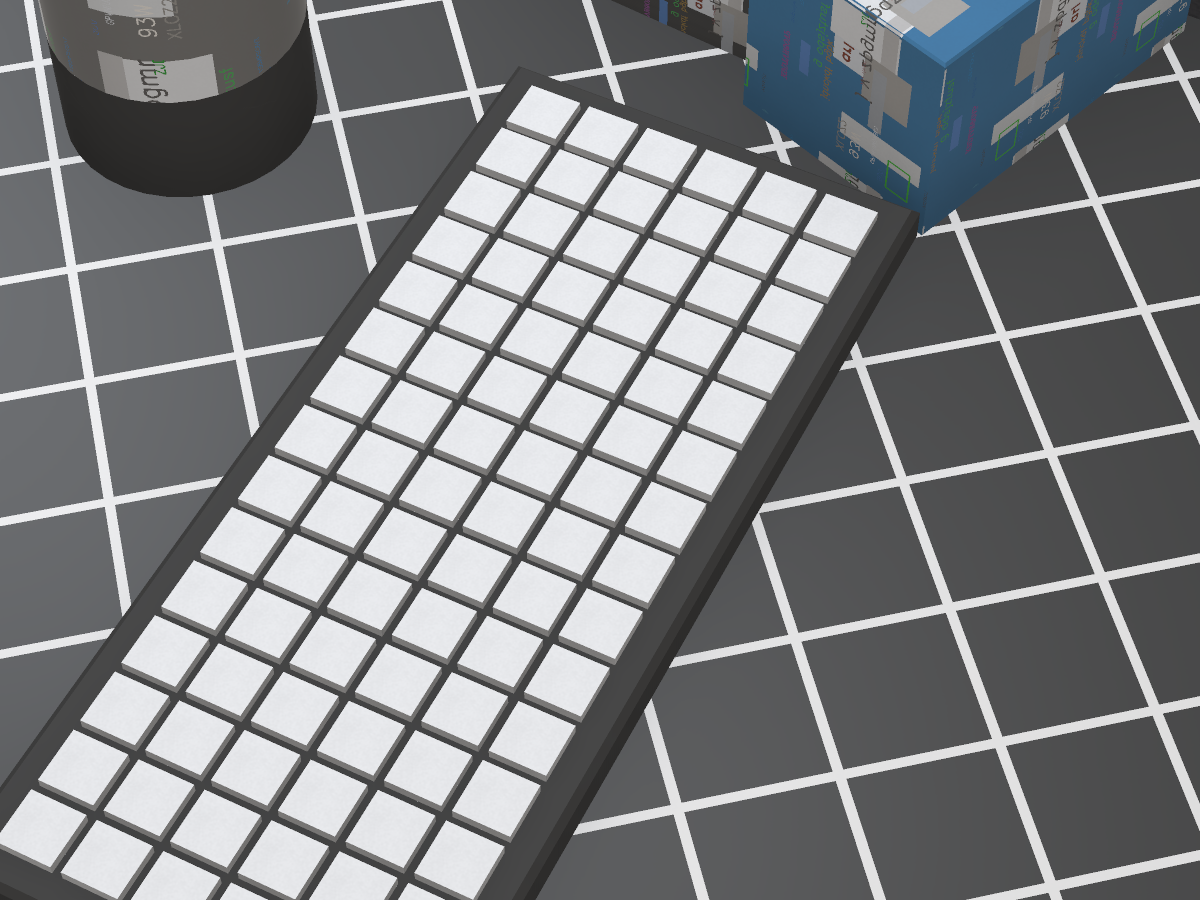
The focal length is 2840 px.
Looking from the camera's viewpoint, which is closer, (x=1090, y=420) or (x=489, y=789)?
(x=489, y=789)

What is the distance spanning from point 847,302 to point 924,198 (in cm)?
4.4

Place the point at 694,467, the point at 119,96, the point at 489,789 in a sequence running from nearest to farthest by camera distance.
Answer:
the point at 489,789 → the point at 694,467 → the point at 119,96

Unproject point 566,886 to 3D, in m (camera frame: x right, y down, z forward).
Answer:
(-0.008, 0.107, 0.698)

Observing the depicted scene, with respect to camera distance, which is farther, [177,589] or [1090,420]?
[1090,420]

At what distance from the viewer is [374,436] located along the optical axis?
76.0 centimetres

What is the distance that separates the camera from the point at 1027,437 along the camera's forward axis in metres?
0.78

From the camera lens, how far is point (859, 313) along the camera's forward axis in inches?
31.14

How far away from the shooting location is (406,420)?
2.503ft

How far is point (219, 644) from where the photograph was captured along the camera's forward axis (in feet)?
2.36

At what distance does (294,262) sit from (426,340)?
0.06 meters

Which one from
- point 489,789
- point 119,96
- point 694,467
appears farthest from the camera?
point 119,96

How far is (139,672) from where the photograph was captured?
2.350 feet

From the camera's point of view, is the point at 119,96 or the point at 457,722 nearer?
the point at 457,722

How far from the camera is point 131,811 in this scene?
691 millimetres

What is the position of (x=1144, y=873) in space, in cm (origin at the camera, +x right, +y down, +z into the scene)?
(13.4, 10.5, 70.1)

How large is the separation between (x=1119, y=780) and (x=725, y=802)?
10.0 centimetres

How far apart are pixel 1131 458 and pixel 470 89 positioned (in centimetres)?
23.1

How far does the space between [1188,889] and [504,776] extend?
171 millimetres

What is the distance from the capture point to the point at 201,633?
2.381ft

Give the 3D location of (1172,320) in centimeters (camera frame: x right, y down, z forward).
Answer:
(16.3, -3.7, 80.6)

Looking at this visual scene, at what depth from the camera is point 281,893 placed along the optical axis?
2.226 feet

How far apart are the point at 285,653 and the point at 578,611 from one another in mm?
75
